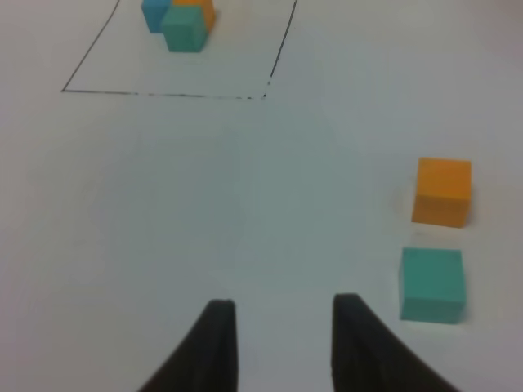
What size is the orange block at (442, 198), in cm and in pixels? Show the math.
True size ≈ 5.3 cm
Edges: (439, 224), (447, 159)
Apparent size = √((447 - 439)² + (224 - 159)²) = 65 px
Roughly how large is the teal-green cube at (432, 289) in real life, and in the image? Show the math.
True size ≈ 5.2 cm
Edges: (431, 322), (434, 249)
Apparent size = √((434 - 431)² + (322 - 249)²) = 73 px
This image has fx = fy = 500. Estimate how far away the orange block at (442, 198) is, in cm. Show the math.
Distance from the camera = focal length × true size / apparent size = 500 × 5.3 / 65 = 40.8 cm
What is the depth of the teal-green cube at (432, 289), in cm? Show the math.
Distance from the camera = focal length × true size / apparent size = 500 × 5.2 / 73 = 35.6 cm
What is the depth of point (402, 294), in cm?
35.8
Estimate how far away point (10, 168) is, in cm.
51.0
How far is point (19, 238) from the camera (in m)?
0.452
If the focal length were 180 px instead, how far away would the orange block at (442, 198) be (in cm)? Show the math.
Distance from the camera = focal length × true size / apparent size = 180 × 5.3 / 65 = 14.7 cm
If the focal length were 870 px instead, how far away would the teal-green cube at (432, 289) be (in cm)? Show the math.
Distance from the camera = focal length × true size / apparent size = 870 × 5.2 / 73 = 62.0 cm
